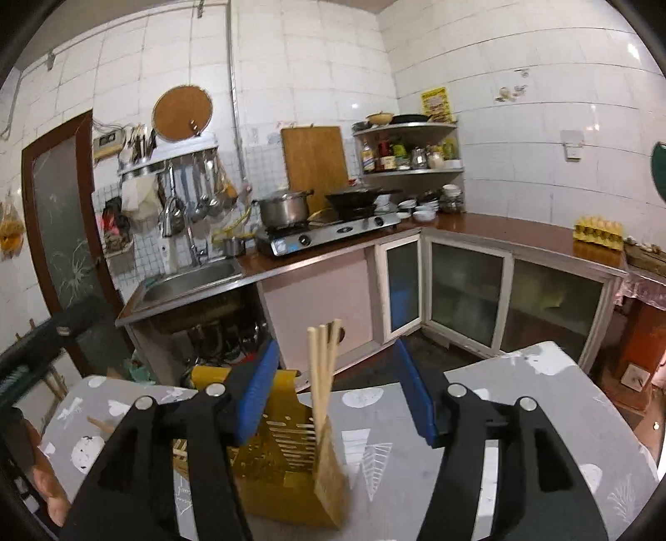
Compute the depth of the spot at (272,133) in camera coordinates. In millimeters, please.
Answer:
About 1392 mm
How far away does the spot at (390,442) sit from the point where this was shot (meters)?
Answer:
About 0.264 m
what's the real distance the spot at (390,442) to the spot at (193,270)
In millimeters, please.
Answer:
About 1248 mm
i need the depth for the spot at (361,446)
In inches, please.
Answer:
About 10.4 in
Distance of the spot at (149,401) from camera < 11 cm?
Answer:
Yes
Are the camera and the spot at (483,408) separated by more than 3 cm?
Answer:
Yes
